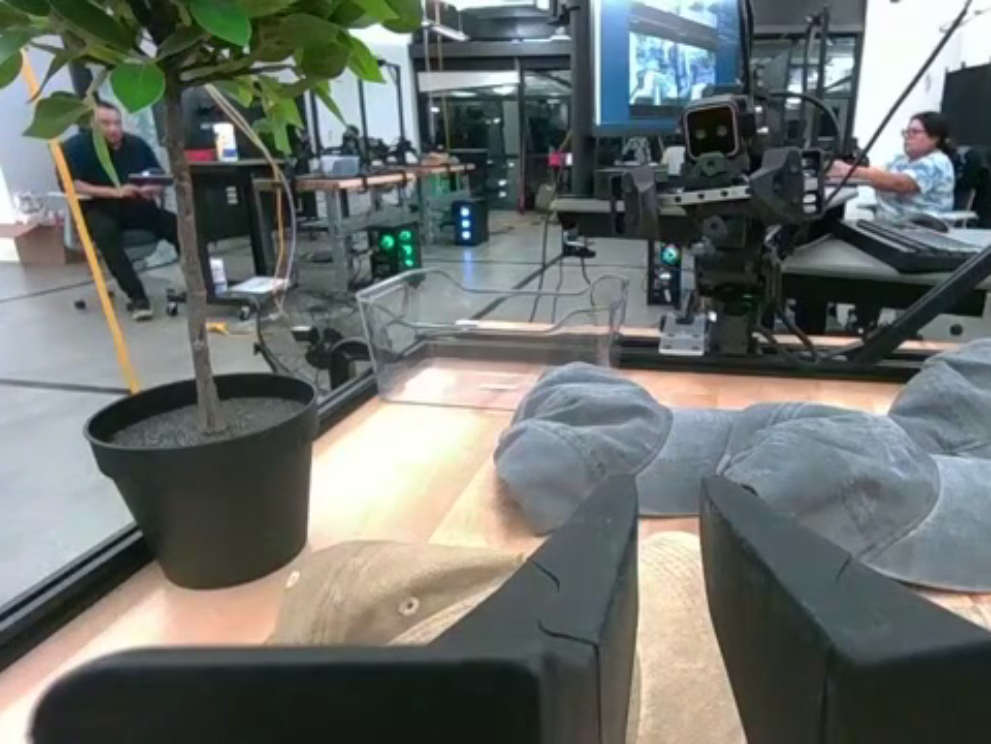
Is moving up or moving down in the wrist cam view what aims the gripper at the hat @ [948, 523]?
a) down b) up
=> a)
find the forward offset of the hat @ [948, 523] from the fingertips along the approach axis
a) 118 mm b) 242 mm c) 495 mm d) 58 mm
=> b)
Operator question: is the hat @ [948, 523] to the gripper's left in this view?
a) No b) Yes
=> a)
